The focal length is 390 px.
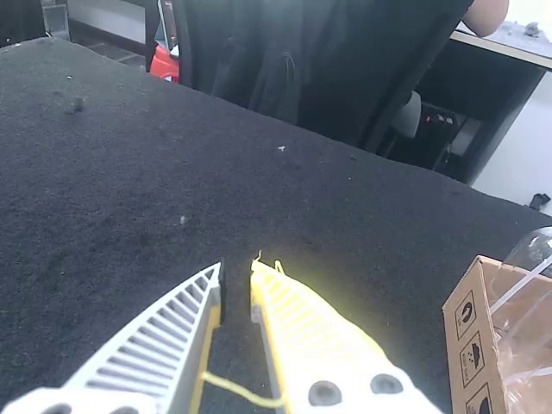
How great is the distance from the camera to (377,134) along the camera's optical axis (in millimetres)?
702

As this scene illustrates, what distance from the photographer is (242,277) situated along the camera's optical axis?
12.16 inches

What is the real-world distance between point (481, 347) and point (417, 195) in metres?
0.236

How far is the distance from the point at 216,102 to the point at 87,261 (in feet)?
1.033

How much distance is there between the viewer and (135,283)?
28.6cm

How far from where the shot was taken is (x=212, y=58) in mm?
682

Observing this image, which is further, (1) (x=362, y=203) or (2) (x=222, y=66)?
(2) (x=222, y=66)

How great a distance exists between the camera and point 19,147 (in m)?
0.384

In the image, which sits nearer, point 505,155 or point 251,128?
point 251,128

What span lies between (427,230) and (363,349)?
1.128 feet

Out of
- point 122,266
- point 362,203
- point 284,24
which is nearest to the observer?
point 122,266

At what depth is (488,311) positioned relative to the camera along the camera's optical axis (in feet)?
0.782

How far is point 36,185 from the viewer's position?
347mm

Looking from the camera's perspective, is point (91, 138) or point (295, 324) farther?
point (91, 138)

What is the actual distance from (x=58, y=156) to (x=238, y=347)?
0.857 feet

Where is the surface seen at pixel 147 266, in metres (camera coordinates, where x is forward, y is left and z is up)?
(0.299, 0.090, -0.049)

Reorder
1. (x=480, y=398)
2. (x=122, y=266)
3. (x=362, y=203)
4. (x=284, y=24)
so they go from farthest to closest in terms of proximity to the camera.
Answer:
(x=284, y=24) > (x=362, y=203) > (x=122, y=266) > (x=480, y=398)

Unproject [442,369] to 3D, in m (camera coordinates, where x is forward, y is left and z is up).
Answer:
(0.275, -0.123, -0.116)

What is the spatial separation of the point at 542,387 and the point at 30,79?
1.979 ft

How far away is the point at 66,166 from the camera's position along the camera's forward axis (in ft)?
1.230

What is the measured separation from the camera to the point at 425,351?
0.285 meters

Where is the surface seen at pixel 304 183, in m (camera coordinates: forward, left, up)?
(0.427, -0.042, 0.021)

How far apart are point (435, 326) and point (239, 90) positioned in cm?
48.6
